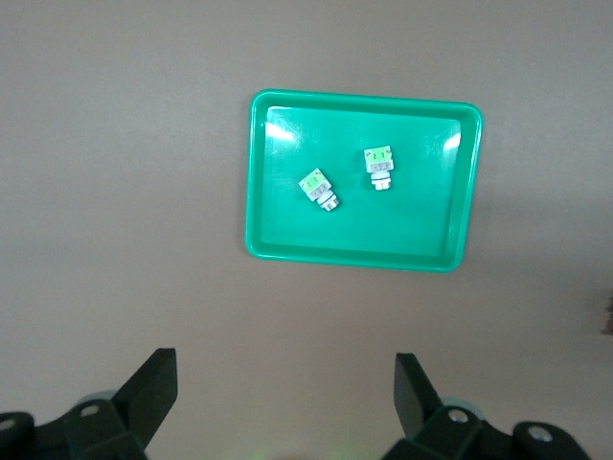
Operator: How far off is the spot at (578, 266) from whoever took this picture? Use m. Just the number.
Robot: 0.596
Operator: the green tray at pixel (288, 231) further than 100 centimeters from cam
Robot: No
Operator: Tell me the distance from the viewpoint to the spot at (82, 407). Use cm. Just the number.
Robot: 10.4
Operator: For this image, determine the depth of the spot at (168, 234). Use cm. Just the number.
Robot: 60.3
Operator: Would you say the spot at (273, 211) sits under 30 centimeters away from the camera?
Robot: No
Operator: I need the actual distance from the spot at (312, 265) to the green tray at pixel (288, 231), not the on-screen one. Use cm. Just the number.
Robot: 6.9
